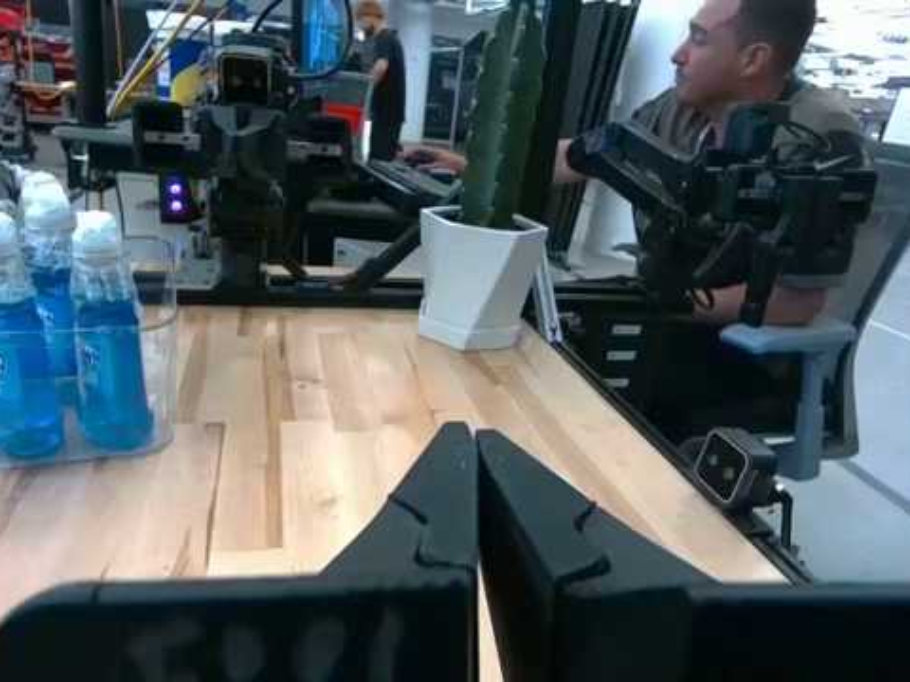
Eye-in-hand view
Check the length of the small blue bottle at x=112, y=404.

163 millimeters

